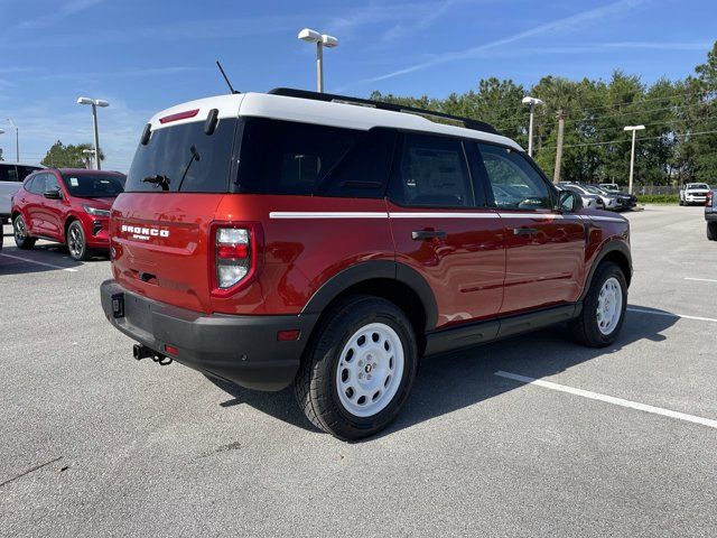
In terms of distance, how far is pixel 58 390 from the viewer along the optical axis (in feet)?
13.1

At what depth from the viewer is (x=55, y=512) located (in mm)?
2516

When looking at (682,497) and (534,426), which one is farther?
(534,426)

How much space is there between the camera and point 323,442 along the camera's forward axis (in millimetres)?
3268

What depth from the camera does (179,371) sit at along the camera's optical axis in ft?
14.6

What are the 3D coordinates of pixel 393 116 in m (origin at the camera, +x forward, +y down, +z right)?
(3.55, -0.99, 0.23)

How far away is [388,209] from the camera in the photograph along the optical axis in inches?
131

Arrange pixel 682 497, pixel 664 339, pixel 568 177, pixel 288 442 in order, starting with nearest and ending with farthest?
pixel 682 497
pixel 288 442
pixel 664 339
pixel 568 177

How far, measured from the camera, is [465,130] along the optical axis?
160 inches

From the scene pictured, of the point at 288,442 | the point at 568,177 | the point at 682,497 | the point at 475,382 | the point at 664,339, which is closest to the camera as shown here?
the point at 682,497

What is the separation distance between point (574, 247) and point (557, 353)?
3.40 feet

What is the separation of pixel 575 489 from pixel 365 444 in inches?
45.7

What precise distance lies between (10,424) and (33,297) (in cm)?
423

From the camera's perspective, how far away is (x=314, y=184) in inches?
120

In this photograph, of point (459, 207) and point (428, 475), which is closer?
point (428, 475)

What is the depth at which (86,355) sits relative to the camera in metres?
4.79

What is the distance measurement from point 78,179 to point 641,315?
33.5ft

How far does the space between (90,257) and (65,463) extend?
814cm

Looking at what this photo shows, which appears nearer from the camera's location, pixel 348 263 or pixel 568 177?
pixel 348 263

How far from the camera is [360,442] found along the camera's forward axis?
329 centimetres

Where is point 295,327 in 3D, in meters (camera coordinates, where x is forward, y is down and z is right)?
(2.91, 0.31, -0.34)

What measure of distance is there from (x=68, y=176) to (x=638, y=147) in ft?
233

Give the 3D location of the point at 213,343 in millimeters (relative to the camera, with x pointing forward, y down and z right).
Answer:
(2828, 383, -746)
